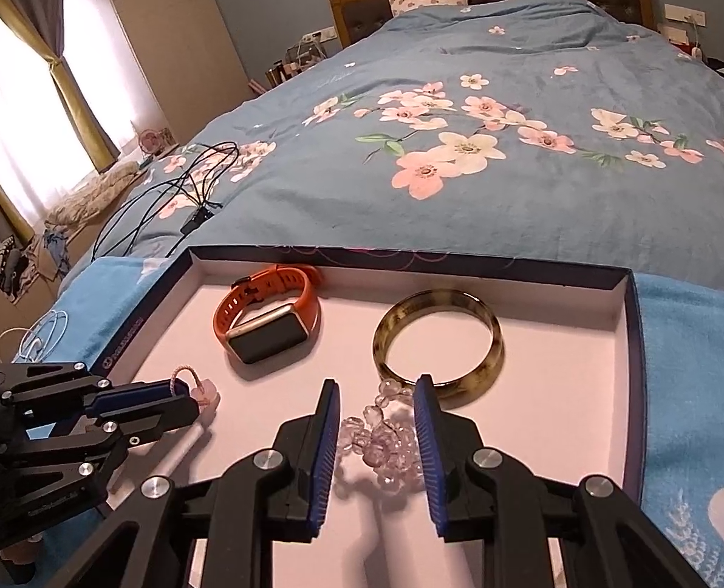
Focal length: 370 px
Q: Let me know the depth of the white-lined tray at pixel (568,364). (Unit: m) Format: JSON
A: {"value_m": 0.148}
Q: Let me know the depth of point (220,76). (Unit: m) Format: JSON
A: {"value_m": 2.255}
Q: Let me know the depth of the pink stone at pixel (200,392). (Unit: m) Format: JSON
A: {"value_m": 0.190}
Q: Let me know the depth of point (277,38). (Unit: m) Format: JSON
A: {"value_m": 2.126}
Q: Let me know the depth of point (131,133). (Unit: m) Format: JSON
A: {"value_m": 2.133}
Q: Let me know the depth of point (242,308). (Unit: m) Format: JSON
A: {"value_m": 0.238}
